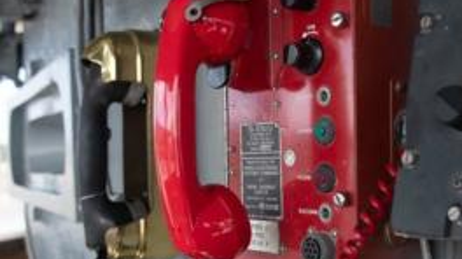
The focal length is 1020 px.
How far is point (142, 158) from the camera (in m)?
1.14
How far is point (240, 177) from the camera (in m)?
0.92
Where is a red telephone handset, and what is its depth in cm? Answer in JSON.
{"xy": [175, 118], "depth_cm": 86.5}
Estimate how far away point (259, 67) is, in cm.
88.3
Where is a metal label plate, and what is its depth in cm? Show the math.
Position in the image: (261, 170)
Edges: (259, 123), (265, 219)
Size in the image = √((265 - 259)² + (219 - 123)²) = 96 px
Real size ≈ 8.4 cm
Distance = focal length · real size / size in the image = 1020 · 8.4 / 96 = 89.2 cm
